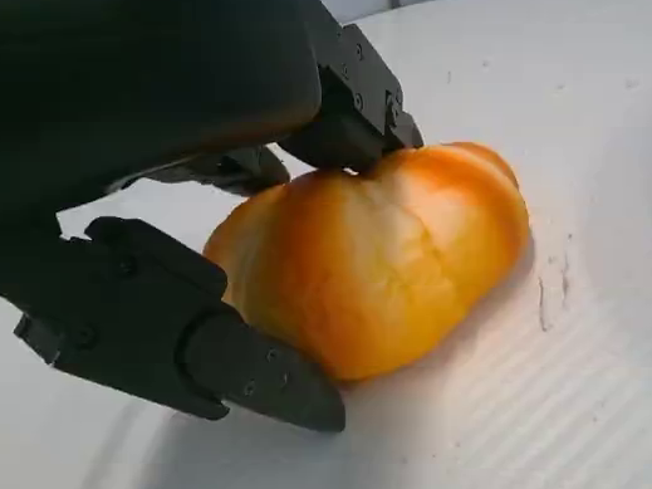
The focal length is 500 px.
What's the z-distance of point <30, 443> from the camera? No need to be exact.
The picture puts point <30, 443> at a depth of 191 mm.

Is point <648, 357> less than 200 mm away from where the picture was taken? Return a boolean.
true

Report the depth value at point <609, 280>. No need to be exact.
The distance from the camera to point <609, 280> is 136 mm.

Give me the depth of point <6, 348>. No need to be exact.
The estimated depth of point <6, 348> from the camera is 251 mm.

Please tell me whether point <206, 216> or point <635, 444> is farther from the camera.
Seen from the camera, of point <206, 216> and point <635, 444> the further one is point <206, 216>.

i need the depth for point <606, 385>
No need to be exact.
The depth at point <606, 385> is 117 mm.

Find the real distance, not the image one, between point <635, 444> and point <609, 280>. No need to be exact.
As the crow flies, point <635, 444> to point <609, 280> is 47 mm.

